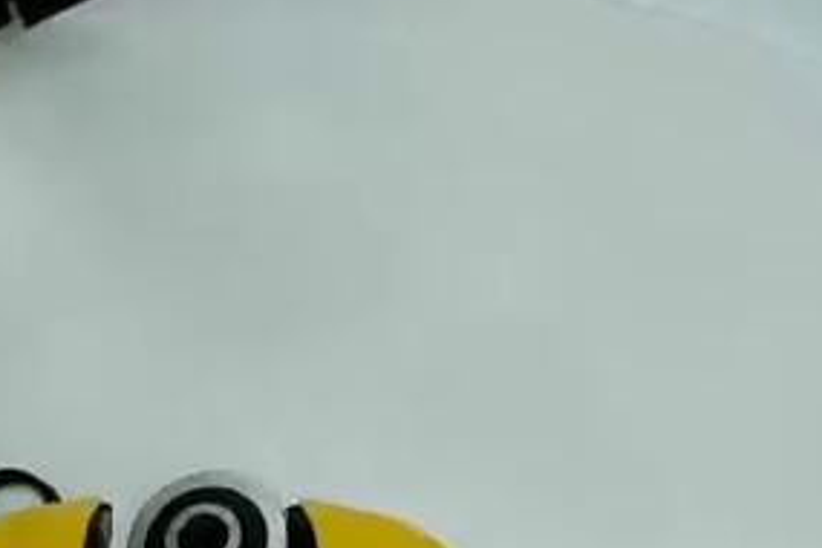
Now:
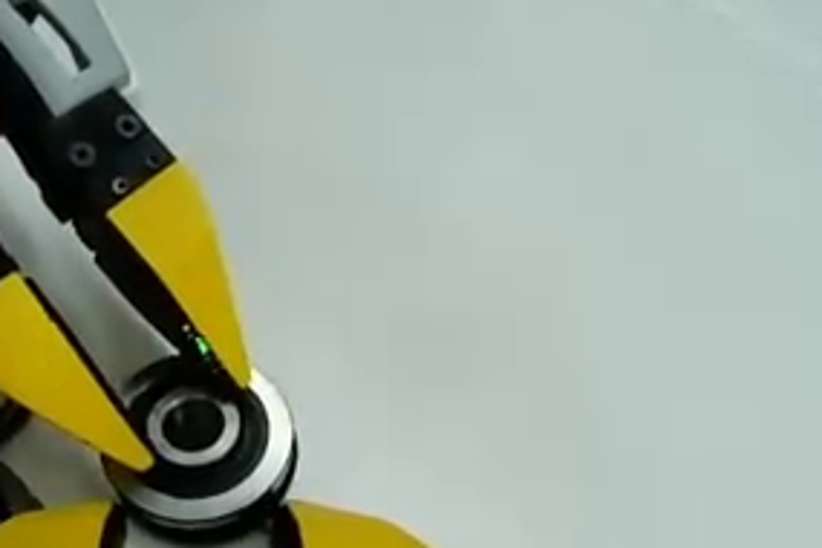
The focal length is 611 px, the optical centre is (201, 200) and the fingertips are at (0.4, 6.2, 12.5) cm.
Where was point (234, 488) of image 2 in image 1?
out of view
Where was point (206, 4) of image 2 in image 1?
[159, 117]
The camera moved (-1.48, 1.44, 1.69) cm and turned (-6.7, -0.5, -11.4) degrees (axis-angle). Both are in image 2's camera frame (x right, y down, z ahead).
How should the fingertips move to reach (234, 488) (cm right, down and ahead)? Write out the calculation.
Same point in image 1: out of view, so can't triangulate
Depth by eye ≈ 11.3 cm
Right of the camera ≈ 0.7 cm
Down from the camera ≈ 5.8 cm
Offset = (right, down, depth) - fingertips = (0.7, 5.8, 11.3) - (0.4, 6.2, 12.5) = (0.3, -0.4, -1.2) cm
Would the fingertips close on that exact spot? yes
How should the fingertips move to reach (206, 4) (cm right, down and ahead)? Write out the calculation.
Same point in image 1: (159, 117)
Lens distortion: too large to triangulate
Depth by eye ≈ 33.1 cm
Right of the camera ≈ 0.3 cm
Down from the camera ≈ -11.0 cm
Offset = (right, down, depth) - fingertips = (0.3, -11.0, 33.1) - (0.4, 6.2, 12.5) = (-0.1, -17.2, 20.6) cm
Would the fingertips close on that exact spot? no
